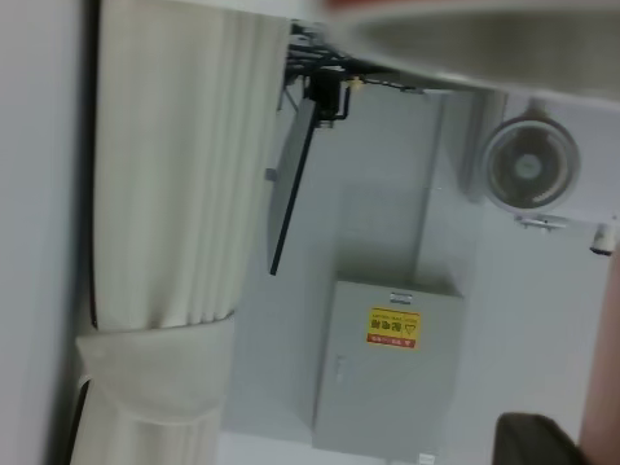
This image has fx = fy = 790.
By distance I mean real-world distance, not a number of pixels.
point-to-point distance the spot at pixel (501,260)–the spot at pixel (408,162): 0.45 m.
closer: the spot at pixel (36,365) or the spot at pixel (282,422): The spot at pixel (36,365).
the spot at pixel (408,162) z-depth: 2.66 m.
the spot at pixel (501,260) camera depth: 2.68 m.
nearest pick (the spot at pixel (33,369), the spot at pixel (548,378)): The spot at pixel (33,369).
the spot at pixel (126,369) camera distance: 0.77 m.
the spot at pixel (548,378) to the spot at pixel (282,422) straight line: 0.92 m.
